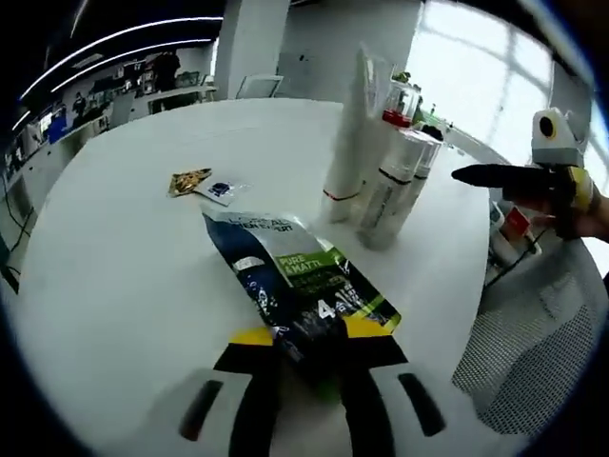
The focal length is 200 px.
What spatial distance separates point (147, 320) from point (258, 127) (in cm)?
49.5

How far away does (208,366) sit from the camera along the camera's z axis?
0.326 ft

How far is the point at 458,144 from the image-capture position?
162.6 cm

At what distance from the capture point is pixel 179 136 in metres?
0.38

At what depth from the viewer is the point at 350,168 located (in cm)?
18.4

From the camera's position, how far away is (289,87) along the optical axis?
2.87 m

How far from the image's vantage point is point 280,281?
115 millimetres

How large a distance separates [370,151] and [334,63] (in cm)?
306.5

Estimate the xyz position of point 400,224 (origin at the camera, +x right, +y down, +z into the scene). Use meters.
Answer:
(0.103, -0.004, 0.211)

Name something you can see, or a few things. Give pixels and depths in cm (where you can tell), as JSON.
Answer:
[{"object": "white round table", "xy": [114, 277]}, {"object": "mesh chair", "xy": [533, 352]}, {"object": "red-collared pump bottle", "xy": [401, 111], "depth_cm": 17.2}, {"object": "tall white tube", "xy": [354, 124], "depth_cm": 15.4}]

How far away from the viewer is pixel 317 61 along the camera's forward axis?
2.32 metres

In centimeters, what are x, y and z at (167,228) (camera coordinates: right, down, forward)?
(-15.4, 0.0, 18.0)

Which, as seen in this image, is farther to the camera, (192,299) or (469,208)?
(469,208)

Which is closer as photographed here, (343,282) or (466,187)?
(343,282)

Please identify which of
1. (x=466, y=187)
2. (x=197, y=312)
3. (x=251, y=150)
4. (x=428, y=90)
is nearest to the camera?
(x=197, y=312)

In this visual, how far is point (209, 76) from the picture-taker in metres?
3.03

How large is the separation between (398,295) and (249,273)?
13.5cm

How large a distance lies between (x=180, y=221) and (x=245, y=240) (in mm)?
121
